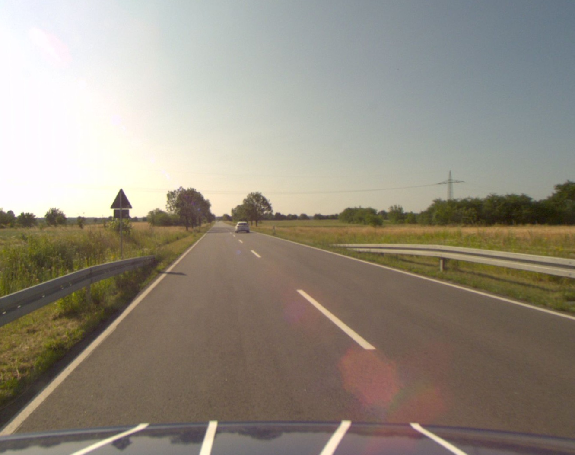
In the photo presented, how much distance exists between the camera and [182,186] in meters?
62.8

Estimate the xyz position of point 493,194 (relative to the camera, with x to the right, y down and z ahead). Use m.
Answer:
(37.44, -6.30, 83.68)

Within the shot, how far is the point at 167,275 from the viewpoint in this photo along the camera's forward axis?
11.9m

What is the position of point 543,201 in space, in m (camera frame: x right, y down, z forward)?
(44.80, -4.74, 81.84)

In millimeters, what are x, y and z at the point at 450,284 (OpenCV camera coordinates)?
(3680, 1352, 10258)

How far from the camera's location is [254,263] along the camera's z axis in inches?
594

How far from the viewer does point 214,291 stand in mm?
9320

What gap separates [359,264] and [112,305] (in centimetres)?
915

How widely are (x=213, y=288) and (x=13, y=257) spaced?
5.31 m

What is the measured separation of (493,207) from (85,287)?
83453 millimetres

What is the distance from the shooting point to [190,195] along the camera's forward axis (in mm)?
64340

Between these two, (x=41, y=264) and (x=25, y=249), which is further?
(x=25, y=249)

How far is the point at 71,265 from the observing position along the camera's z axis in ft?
36.2

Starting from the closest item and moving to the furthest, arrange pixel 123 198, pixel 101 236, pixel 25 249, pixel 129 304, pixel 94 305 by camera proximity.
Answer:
pixel 94 305, pixel 129 304, pixel 25 249, pixel 123 198, pixel 101 236

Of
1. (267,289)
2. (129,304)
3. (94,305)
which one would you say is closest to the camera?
(94,305)

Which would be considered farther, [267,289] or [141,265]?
[141,265]

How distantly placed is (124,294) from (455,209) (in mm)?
66940

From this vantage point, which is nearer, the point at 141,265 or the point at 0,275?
the point at 0,275

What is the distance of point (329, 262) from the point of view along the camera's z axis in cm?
1496

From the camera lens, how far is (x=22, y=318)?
14.0 feet

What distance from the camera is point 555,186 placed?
8530 cm

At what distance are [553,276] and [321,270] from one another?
6139 mm

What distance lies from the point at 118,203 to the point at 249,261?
5457mm
